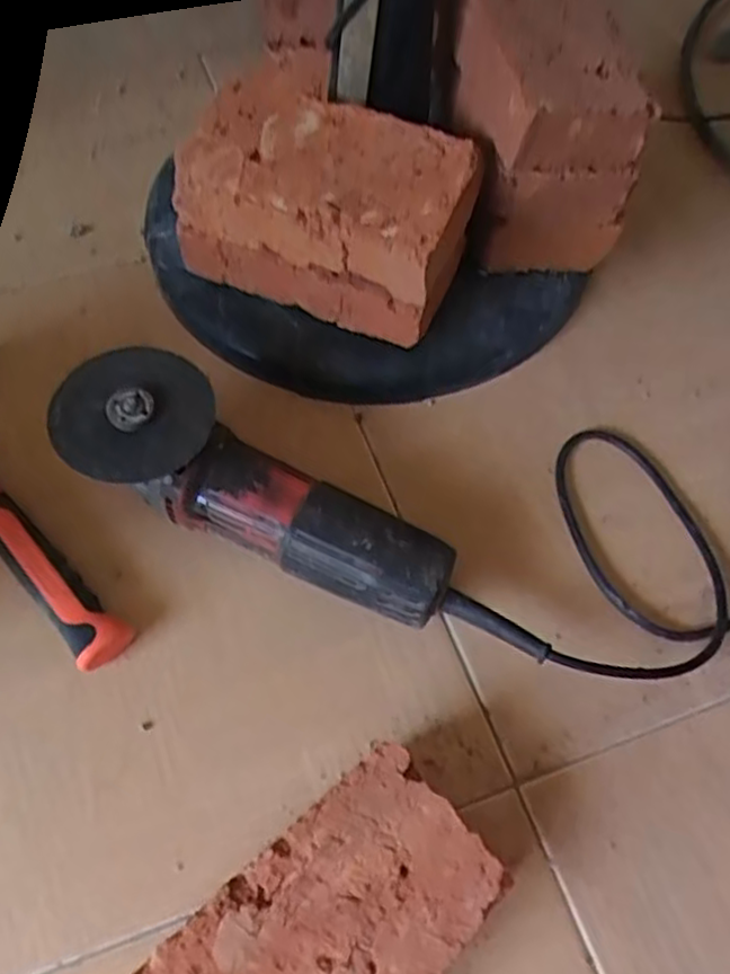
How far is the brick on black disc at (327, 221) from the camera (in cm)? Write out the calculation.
Opposite edges: (177, 150), (462, 253)
Actual size: about 20.5 cm
Size in the image = sqrt((462 - 177)^2 + (253 - 150)^2) = 303 px
Focal length: about 780 px
Depth = focal length * actual size / size in the image = 780 * 20.5 / 303 = 52.8 cm
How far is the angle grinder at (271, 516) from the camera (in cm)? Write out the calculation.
Opposite edges: (63, 381), (548, 646)
Actual size: about 34.3 cm
Size in the image = sqrt((548 - 63)^2 + (646 - 381)^2) = 553 px
Depth = focal length * actual size / size in the image = 780 * 34.3 / 553 = 48.4 cm
